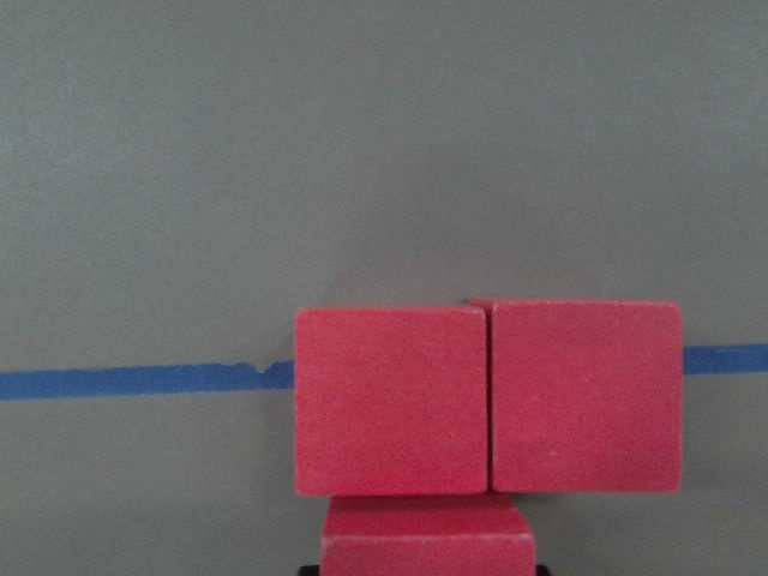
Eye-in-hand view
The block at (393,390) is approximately 50 mm in width.
